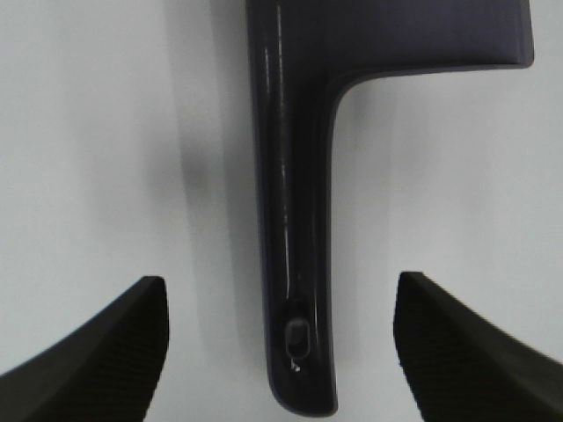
Question: What distance separates the spot at x=376, y=92 from the camera? Answer in a sentence.
Answer: The range from the camera to the spot at x=376, y=92 is 19.2 centimetres.

Question: The spot at x=334, y=299 is how far from the camera? Answer in a sentence.
Answer: The range from the camera to the spot at x=334, y=299 is 21.9 centimetres.

Question: Range to the spot at x=247, y=297? Answer in a sentence.
Answer: The estimated depth of the spot at x=247, y=297 from the camera is 21.4 centimetres.

Question: Estimate how far from the lens the spot at x=178, y=201 is. Answer in a sentence.
Answer: The spot at x=178, y=201 is at a depth of 19.6 centimetres.

Question: Range to the spot at x=410, y=317? Answer in a sentence.
Answer: The camera depth at the spot at x=410, y=317 is 11.0 centimetres.

Question: depth of the spot at x=363, y=331
Answer in a sentence.
Answer: Relative to the camera, the spot at x=363, y=331 sits at a depth of 22.7 centimetres.

Question: Give the depth of the spot at x=186, y=325 relative to the camera. Answer in a sentence.
Answer: The z-distance from the camera to the spot at x=186, y=325 is 21.5 centimetres.

